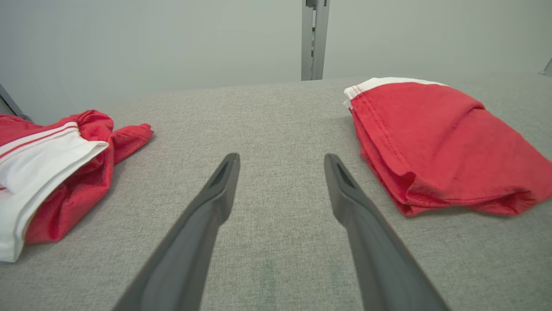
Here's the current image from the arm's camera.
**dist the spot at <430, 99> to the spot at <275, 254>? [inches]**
9

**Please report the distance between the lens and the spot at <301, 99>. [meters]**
0.34

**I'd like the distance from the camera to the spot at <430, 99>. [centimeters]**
22

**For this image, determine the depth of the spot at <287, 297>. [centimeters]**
14

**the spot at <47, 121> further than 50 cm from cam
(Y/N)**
Y.

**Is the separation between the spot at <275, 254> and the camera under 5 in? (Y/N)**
N.

